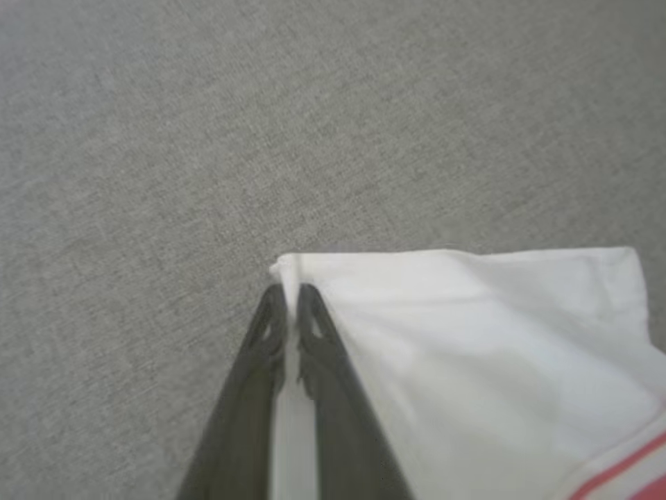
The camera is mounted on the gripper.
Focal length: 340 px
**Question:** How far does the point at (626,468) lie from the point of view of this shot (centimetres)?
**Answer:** About 10.1 centimetres from the camera.

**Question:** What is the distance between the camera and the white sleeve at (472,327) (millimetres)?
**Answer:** Somewhere near 104 millimetres.

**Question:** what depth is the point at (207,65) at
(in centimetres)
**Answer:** The depth is 11.3 centimetres.

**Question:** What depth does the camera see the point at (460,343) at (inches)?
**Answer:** It's 4.0 inches away.

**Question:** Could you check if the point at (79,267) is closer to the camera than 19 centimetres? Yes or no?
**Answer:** Yes.

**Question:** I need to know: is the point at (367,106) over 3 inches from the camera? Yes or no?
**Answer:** Yes.

